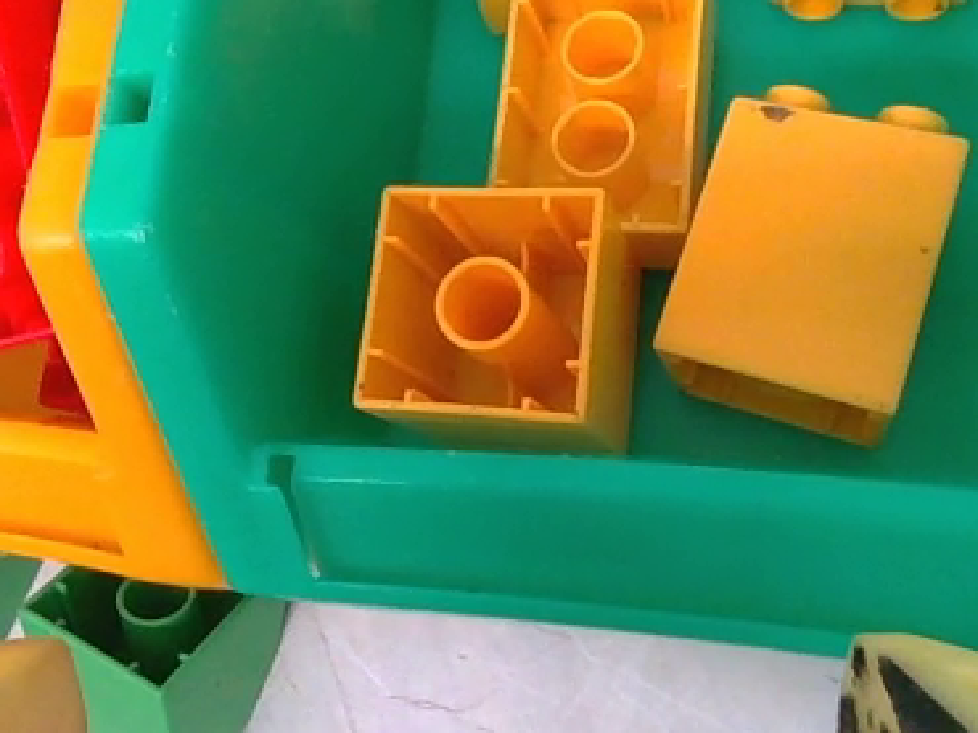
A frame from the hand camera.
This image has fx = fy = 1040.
The camera is separated from the green bin @ (667, 575) by 13.0 cm.
The lateral offset of the green bin @ (667, 575) from the gripper fingertips is 2.7 cm right.
